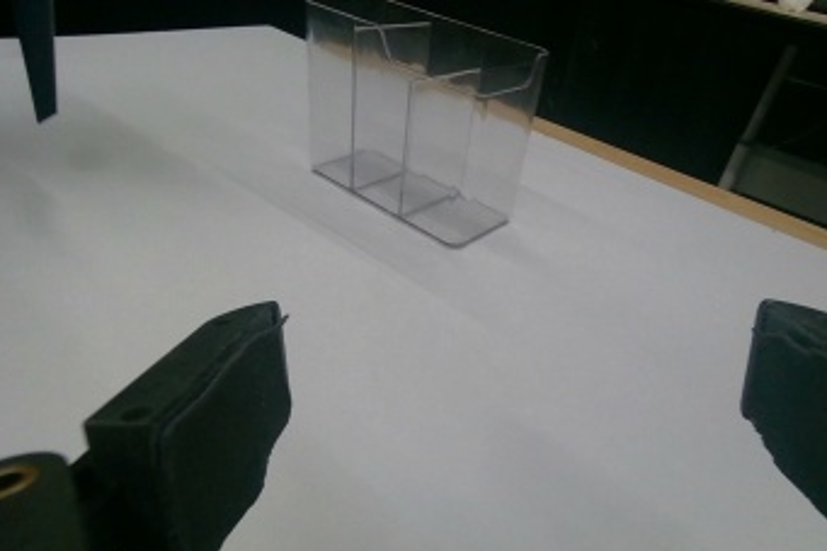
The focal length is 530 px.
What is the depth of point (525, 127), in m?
0.294
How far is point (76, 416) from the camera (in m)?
0.176
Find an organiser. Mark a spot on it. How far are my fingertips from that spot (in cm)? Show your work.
Where the fingertips would meet: pixel (508, 322), depth ~ 11.2 cm
Organiser: pixel (428, 81), depth ~ 25.9 cm
Ahead = object depth - fingertip depth = 25.9 - 11.2 = 14.7 cm
Right of the fingertips ~ -2.8 cm
Down from the fingertips ~ -11.0 cm
Straight-line distance = sqrt(ahead**2 + right**2 + down**2) = sqrt(14.7**2 + (-2.8)**2 + (-11.0)**2) = 18.6 cm
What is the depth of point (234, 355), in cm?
7.3
